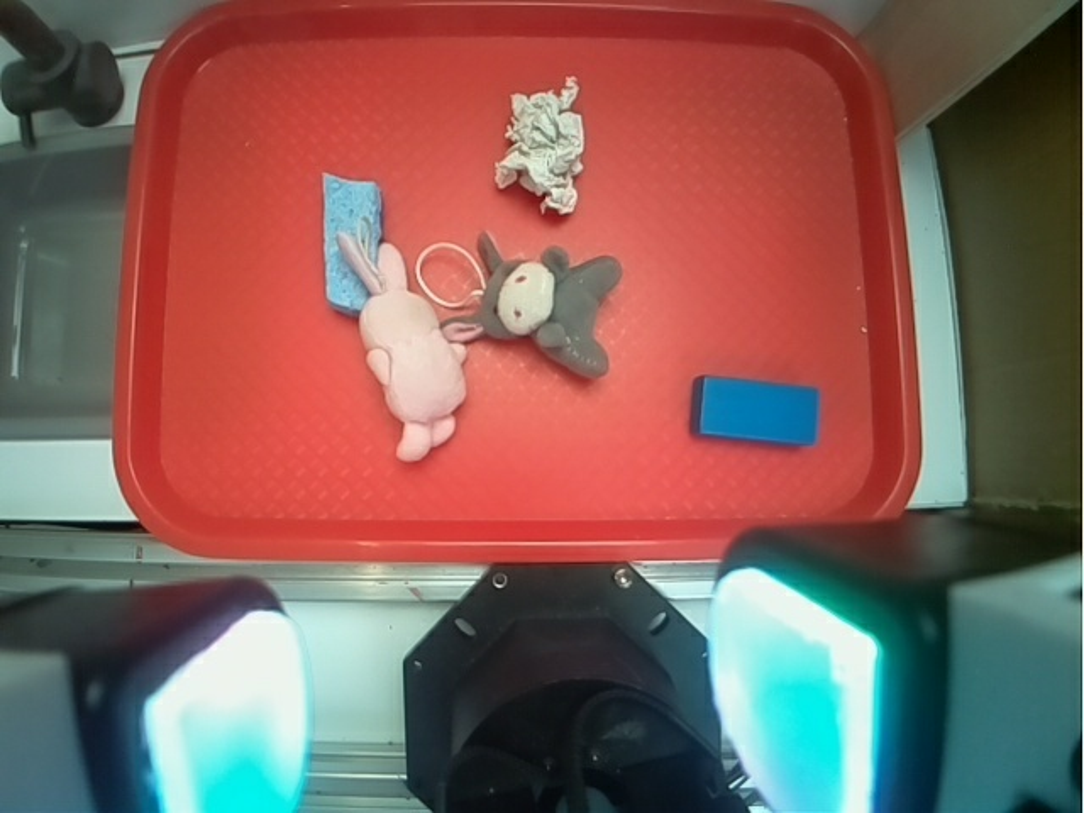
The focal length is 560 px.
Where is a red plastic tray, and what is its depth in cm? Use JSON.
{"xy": [204, 490], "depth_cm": 27.8}
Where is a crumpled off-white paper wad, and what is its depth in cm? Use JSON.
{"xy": [546, 146], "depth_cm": 27.3}
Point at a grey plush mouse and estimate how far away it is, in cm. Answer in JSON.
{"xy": [553, 305], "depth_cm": 25.4}
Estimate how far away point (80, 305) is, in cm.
28.6
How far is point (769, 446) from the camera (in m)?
0.286
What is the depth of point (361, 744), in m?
0.273
